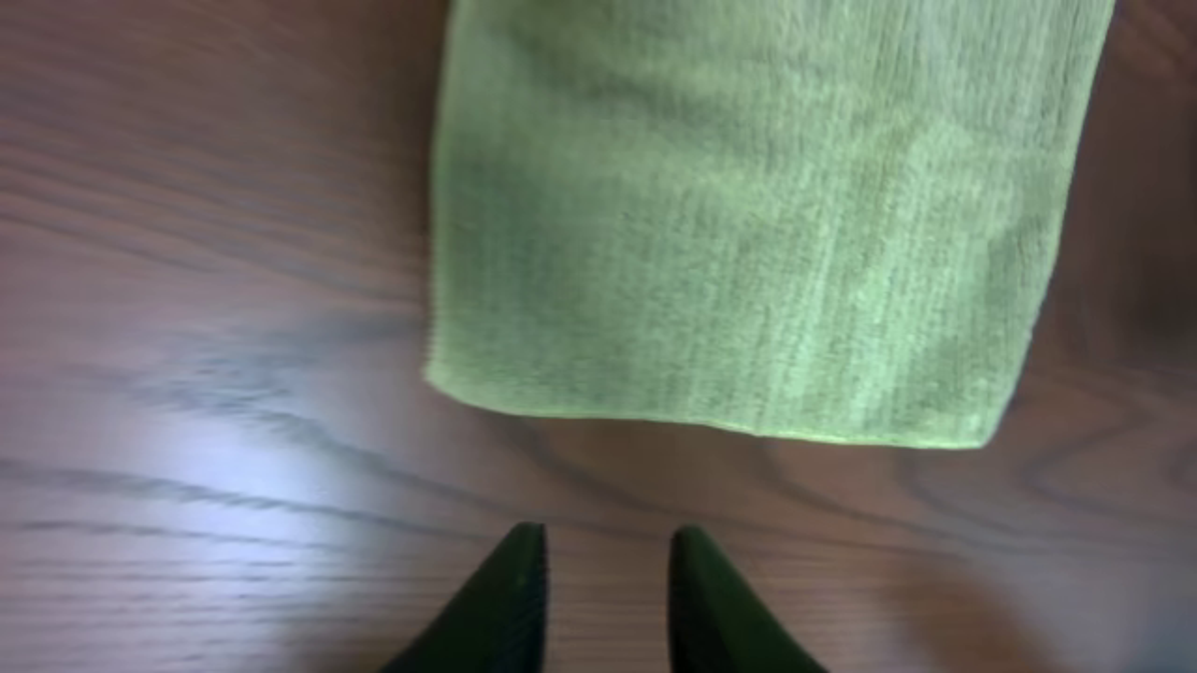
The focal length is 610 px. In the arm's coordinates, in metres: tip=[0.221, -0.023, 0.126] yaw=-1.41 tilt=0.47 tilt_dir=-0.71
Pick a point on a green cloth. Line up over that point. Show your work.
Green cloth: at (750, 178)
Spot straight below the gripper: (464, 372)
Gap right in the picture ~ 0.117 m
Gap up in the picture ~ 0.074 m
Picture right, in the arm's axes = (cos(yaw), sin(yaw)) = (cos(-1.41), sin(-1.41)) = (0.160, -0.987)
Picture up, in the arm's axes = (-sin(yaw), cos(yaw)) = (0.987, 0.160)
Move = gap right * picture right + gap up * picture up = 0.117 * (0.160, -0.987) + 0.074 * (0.987, 0.160) = (0.092, -0.104) m
Target = tip + move = (0.221, -0.023) + (0.092, -0.104) = (0.313, -0.127) m
Length of the move = sqrt(0.092**2 + (-0.104)**2) = 0.139 m
Lined up before moving (within 0.02 m)? 0.139 >= 0.02, so no
